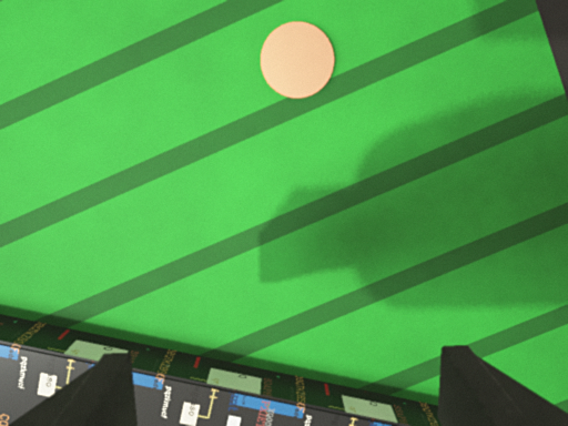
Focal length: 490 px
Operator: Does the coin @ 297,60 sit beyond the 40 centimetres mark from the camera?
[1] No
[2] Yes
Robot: 1
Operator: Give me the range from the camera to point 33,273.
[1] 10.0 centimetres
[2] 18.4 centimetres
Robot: 2
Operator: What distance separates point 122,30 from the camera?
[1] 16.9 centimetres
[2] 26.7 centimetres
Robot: 1
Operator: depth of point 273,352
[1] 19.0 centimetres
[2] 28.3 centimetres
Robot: 1
